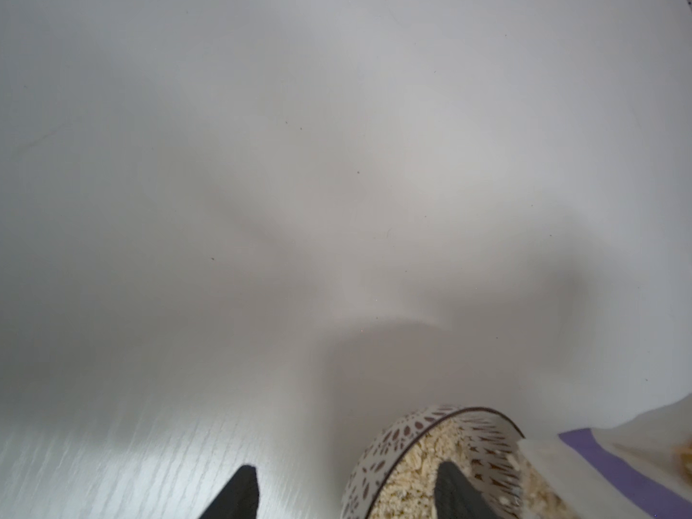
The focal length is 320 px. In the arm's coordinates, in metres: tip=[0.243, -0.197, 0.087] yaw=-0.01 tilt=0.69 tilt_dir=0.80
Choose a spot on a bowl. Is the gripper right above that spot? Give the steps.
Bowl: pixel (493, 434)
Where the gripper would land: (278, 398)
Error right in the image ≈ 0.097 m
Error up in the image ≈ -0.020 m
Image right, in the arm's axes = (cos(yaw), sin(yaw)) = (cos(-0.01), sin(-0.01)) = (1.000, -0.010)
Image up, in the arm's axes = (-sin(yaw), cos(yaw)) = (0.010, 1.000)
Move = error right × image right + error up × image up = 0.097 × (1.000, -0.010) + (-0.020) × (0.010, 1.000) = (0.097, -0.021) m
Goal = tip + move = (0.243, -0.197) + (0.097, -0.021) = (0.340, -0.218) m
Distance to move = √(0.097² + (-0.021)²) = 0.099 m
Lined up (within 0.02 m)? 0.099 ≥ 0.02, so no
